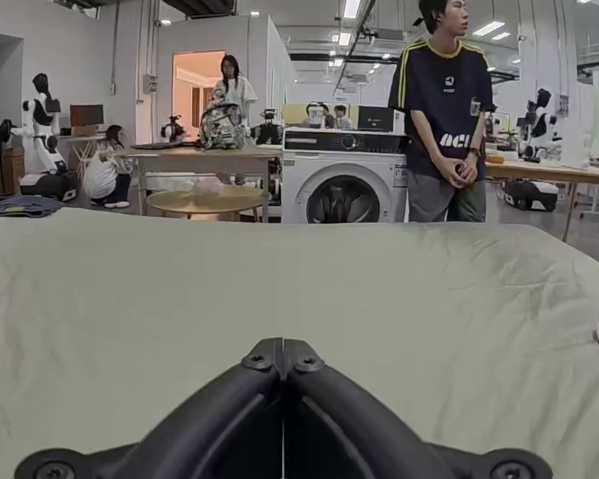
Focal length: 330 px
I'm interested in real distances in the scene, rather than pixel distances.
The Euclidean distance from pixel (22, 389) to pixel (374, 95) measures 8.39 m.
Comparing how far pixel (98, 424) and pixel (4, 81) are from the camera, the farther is pixel (4, 81).
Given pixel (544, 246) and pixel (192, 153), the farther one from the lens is pixel (192, 153).
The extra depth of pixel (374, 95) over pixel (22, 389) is 7.18 m.
